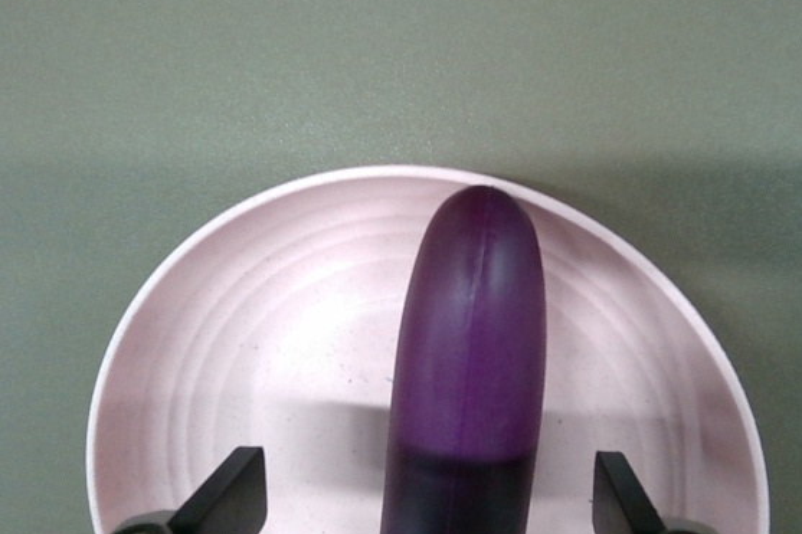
[request] sideways and vertical correction to aim the gripper at the plate @ 257,337? (in inches)
[reply] Left by 2.2 in, up by 1.6 in
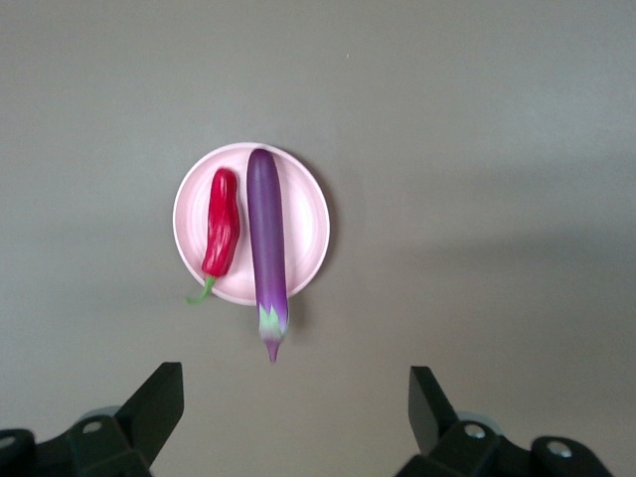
[request] sideways and vertical correction to aim the gripper at the red chili pepper @ 224,221? (in inches)
[reply] Left by 4.1 in, up by 2.4 in
